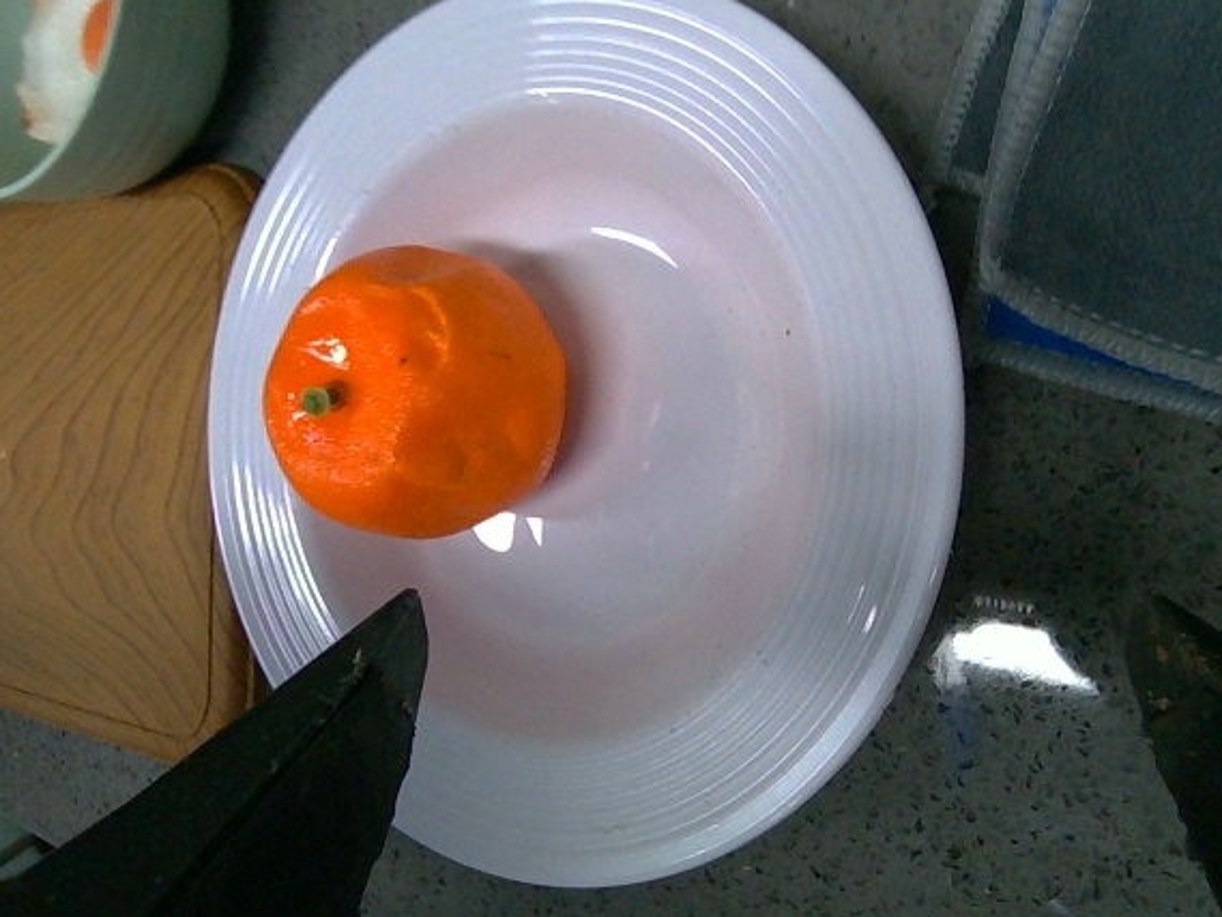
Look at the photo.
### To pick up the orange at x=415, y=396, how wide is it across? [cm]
About 7.1 cm

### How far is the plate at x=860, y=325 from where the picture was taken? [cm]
About 17.0 cm

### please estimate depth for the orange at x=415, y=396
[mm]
About 187 mm

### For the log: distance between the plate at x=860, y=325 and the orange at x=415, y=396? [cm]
About 9.7 cm

